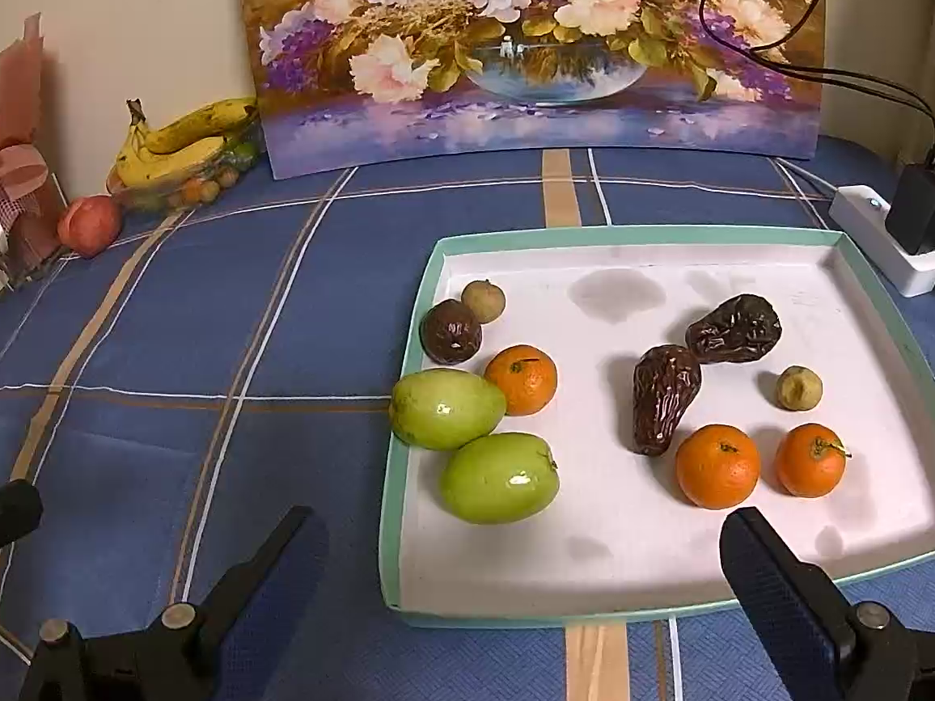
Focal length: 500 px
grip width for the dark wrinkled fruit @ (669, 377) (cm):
2.8
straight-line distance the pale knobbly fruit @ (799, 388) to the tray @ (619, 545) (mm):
124
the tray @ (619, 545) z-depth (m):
0.208
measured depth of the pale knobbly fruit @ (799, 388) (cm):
22.9
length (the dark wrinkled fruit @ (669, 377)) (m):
0.050
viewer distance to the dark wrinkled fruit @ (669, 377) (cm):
22.9
